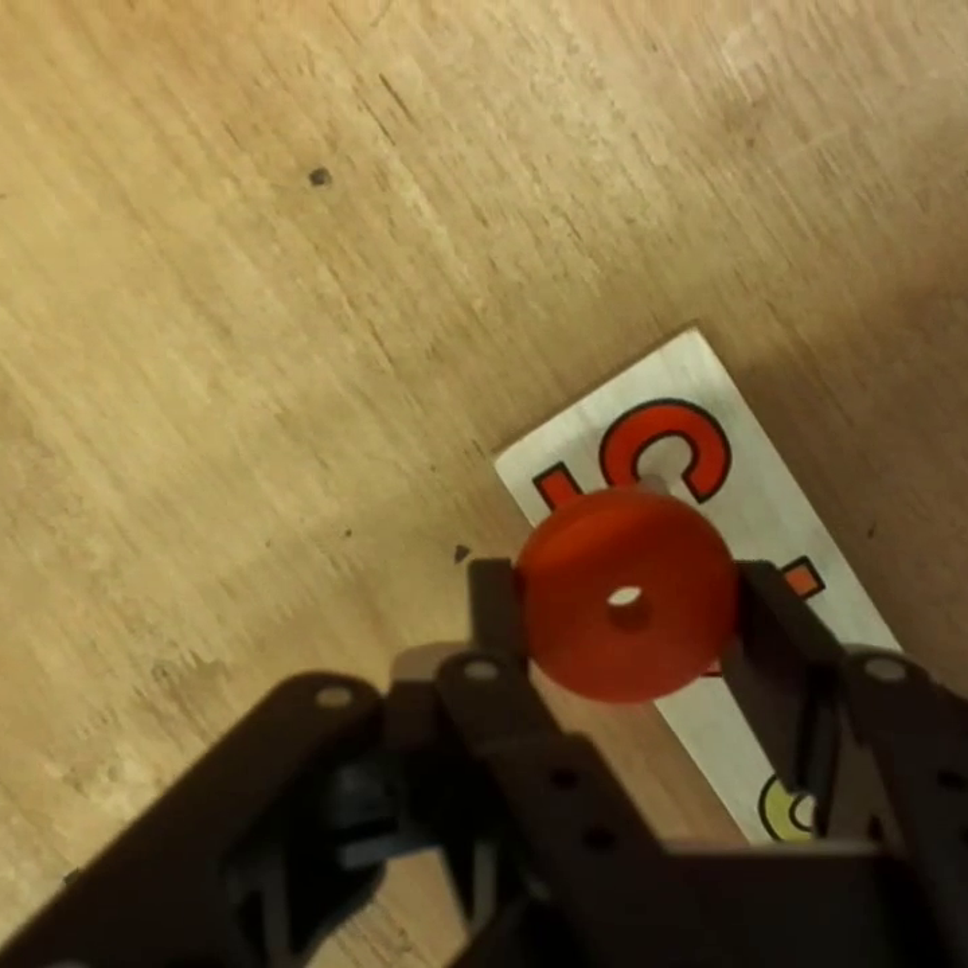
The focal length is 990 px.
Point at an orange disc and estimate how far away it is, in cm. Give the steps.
Pixel: (624, 659)
Endpoints: (617, 490), (642, 704)
Apparent size = √((642 − 617)² + (704 − 490)²) = 215 px
Actual size ≈ 3.6 cm
Depth = focal length × actual size / apparent size = 990 × 3.6 / 215 = 16.6 cm
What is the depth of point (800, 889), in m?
0.091
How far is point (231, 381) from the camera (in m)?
0.235
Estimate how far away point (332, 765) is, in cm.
10.7
